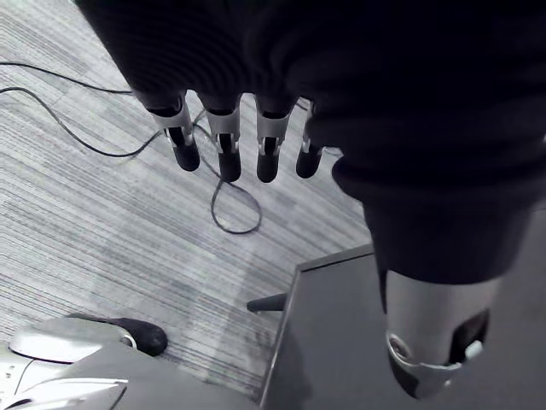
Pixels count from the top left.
Input: How far from the camera would you say the striped floor near (102,231) is?
A: 52.8 centimeters
B: 26.2 centimeters
C: 13.0 centimeters
Output: A
Input: How far would I have to move to get from the striped floor near (102,231) to point (38,166) in a straight line?
A: 37.1 centimeters
B: 17.2 centimeters
C: 8.0 centimeters
Output: B
Input: So which is further, point (141,144) or point (434,349)?
A: point (141,144)
B: point (434,349)
Output: A
Input: Point (229,271) and point (134,113): distance?
A: 15.2 centimeters
B: 43.7 centimeters
C: 25.7 centimeters
D: 8.9 centimeters
Output: B
Input: Please tell me the depth of point (5,311) as seen from the camera.
A: 43.4 centimeters
B: 62.8 centimeters
Output: A
